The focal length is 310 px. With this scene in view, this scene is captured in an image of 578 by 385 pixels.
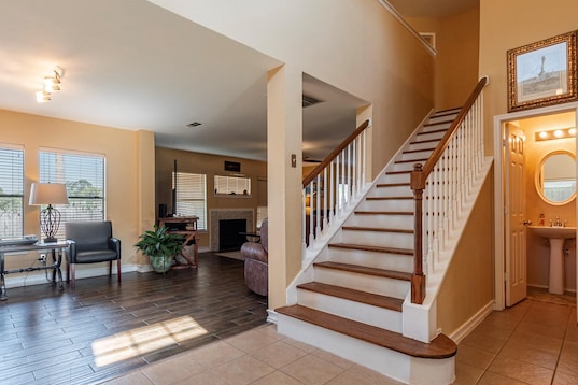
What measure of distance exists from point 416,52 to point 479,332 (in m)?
4.34

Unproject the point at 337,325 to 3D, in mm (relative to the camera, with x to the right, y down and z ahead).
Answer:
(375, 1045, 2420)

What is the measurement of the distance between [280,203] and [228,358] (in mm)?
1393

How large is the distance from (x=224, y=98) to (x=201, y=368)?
299cm

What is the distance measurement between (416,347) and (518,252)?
2672mm

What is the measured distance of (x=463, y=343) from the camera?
260 cm

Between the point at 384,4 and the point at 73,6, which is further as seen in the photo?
the point at 384,4

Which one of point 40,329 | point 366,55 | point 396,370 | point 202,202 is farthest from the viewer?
point 202,202

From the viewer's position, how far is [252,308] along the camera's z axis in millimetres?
3472

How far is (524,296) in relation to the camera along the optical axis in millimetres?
3935

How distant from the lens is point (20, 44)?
2.55 m

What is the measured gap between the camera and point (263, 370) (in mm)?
2132

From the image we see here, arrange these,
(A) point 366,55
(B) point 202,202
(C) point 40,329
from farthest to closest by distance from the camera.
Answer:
1. (B) point 202,202
2. (A) point 366,55
3. (C) point 40,329

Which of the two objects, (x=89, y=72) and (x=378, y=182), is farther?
(x=378, y=182)

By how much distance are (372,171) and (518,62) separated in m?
1.91

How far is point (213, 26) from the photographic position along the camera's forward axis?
2.44 metres

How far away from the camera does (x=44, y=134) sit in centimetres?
461

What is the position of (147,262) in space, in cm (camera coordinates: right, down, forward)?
(-254, 127, 547)

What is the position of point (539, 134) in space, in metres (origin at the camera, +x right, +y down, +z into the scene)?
(3.39, -0.77, 4.42)

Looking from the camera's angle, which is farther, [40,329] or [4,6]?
[40,329]

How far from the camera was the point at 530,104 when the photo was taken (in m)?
3.49

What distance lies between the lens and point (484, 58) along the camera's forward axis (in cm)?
388

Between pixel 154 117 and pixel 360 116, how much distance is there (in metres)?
3.04
